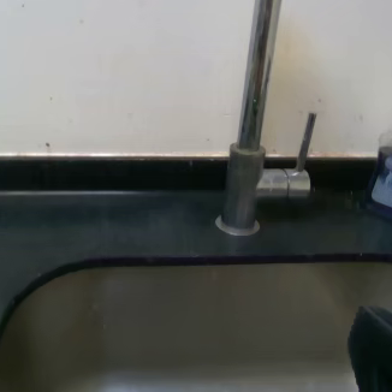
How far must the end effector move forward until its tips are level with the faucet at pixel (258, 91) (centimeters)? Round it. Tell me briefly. About 26 cm along the axis.
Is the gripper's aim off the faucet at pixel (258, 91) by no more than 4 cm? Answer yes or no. No.
